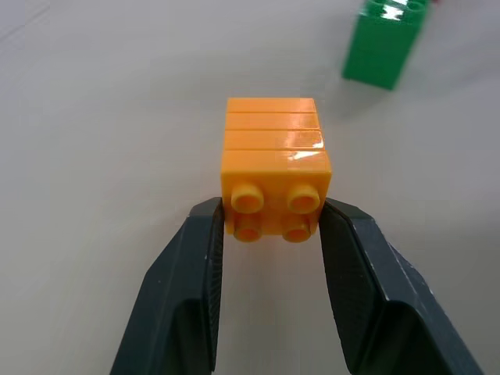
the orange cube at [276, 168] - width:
3 cm.
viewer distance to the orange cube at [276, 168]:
9 cm.
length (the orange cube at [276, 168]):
5 cm.
